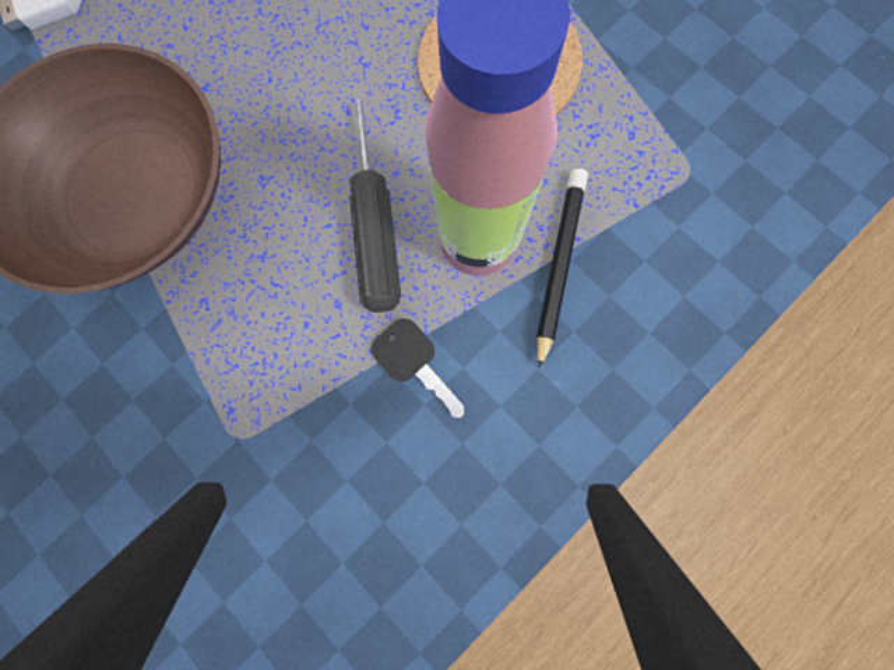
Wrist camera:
**Determine whether the bowl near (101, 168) is within 50 cm of the end-effector fingertips. (Y/N)**
Y.

**Align with the pencil: left or right?**
right

**Checking: how far is the bottle from my camera right now in centimeters? Digits only.**
11.1

**For the fingers to point straight at the bottle, how much horizontal and vertical travel is needed in centimeters?**
right by 2.3, up by 9.7

**Looking at this frame, how far are the fingertips from the key in centimeters? Digits only.**
9.8

